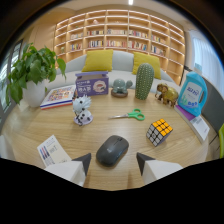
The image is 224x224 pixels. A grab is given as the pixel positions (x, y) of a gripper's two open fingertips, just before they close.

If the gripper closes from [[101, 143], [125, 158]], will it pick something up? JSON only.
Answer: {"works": true}

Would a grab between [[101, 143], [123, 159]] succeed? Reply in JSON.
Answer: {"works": true}

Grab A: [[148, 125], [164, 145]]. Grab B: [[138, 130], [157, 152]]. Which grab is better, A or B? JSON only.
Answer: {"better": "A", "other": "misses"}

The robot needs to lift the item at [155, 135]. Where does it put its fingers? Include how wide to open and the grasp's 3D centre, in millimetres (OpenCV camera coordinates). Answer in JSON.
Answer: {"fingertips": [[146, 128], [171, 137]], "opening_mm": 88, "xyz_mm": [141, 62, 229]}

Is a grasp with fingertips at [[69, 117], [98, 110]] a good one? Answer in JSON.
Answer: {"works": false, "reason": "slips"}

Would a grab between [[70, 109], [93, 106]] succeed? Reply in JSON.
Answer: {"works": true}

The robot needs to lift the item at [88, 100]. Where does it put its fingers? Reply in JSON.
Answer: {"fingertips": [[70, 110], [94, 104]]}

